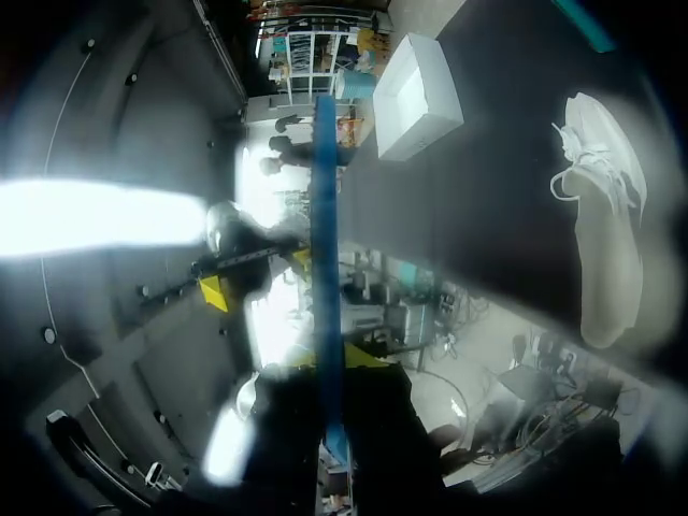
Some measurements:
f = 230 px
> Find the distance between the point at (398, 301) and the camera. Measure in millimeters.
2021mm
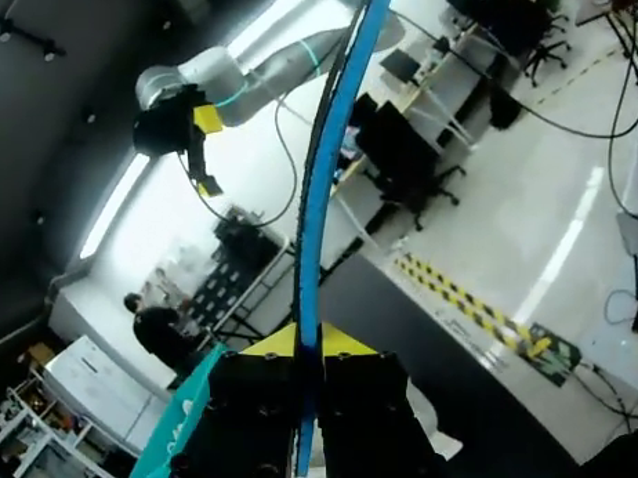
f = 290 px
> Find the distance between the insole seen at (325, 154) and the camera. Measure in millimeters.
78mm
